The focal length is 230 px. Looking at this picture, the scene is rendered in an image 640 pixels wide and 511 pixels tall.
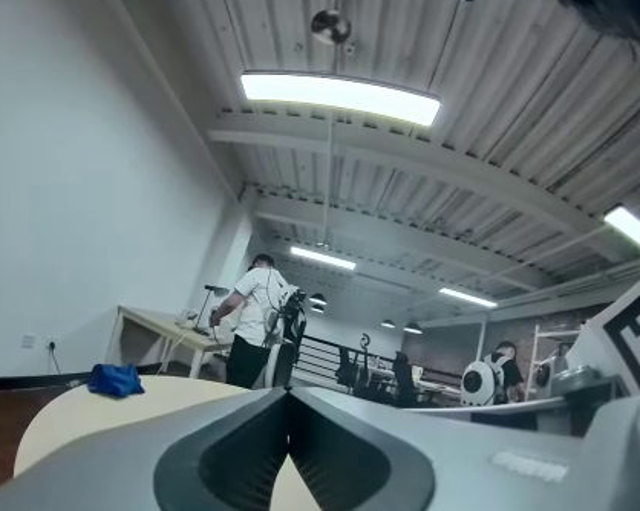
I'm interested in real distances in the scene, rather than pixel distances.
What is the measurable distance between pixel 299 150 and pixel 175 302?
2.258 meters

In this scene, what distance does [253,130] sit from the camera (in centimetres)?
200.9

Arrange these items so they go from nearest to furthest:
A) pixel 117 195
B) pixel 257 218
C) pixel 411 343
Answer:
pixel 117 195 < pixel 257 218 < pixel 411 343

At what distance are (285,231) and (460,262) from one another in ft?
10.379

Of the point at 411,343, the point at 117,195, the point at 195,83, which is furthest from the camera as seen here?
the point at 411,343

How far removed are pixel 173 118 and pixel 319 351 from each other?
4.317 meters

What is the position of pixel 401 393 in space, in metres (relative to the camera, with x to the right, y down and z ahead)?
(1.148, 1.831, 2.736)

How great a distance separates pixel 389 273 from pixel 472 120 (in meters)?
3.371

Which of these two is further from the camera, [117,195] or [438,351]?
[438,351]

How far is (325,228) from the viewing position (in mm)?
3293

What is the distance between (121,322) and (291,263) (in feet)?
11.503

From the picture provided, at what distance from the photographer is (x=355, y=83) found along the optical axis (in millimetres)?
1096

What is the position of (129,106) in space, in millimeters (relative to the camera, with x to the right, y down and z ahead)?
(-1358, -1165, 1237)

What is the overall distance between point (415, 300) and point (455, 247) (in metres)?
1.728

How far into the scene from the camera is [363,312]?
4606 mm

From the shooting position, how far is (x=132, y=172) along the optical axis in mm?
1454

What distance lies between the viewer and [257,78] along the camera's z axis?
1.160 m

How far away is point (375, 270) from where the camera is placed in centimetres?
467.3

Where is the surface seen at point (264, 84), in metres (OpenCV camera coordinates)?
(-0.301, -1.020, 1.196)

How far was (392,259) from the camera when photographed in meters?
4.582

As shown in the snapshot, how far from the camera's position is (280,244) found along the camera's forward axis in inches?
186.83

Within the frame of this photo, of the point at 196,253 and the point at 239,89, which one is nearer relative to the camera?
the point at 239,89

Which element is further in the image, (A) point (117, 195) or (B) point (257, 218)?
(B) point (257, 218)
